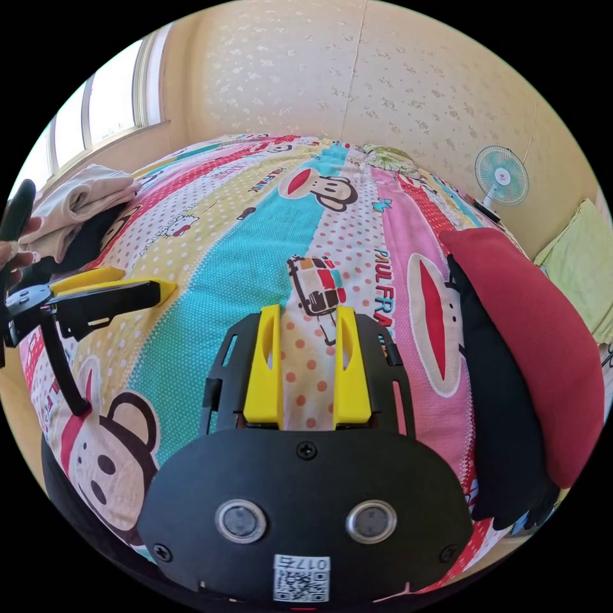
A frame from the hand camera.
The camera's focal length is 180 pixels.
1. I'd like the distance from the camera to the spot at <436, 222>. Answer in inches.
13.6 in.
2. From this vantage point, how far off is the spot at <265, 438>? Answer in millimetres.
48 mm.
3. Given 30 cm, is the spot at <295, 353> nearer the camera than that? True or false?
True.
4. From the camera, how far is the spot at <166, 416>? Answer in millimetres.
110 mm.
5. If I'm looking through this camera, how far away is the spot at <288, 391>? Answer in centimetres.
14.4 cm.
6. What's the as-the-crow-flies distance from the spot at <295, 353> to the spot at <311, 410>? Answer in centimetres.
5.3 cm.
